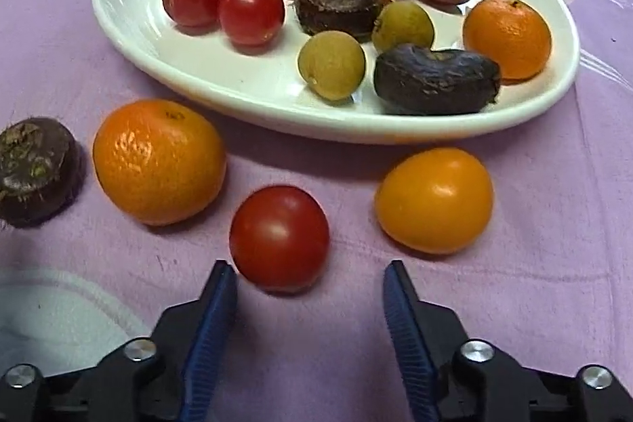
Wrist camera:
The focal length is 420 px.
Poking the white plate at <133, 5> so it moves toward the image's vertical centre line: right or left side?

Left

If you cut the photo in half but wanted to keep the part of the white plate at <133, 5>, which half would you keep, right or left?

Left

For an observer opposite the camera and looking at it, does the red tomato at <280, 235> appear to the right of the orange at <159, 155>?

No

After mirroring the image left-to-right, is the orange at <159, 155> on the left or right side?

Right

